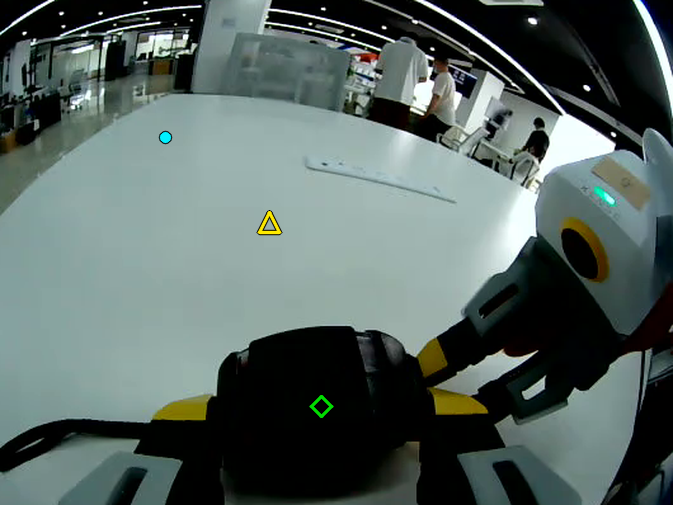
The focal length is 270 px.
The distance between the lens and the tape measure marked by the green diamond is six centimetres.
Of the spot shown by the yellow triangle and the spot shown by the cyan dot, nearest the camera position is the spot shown by the yellow triangle.
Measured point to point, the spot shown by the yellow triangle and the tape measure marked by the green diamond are twenty-two centimetres apart.
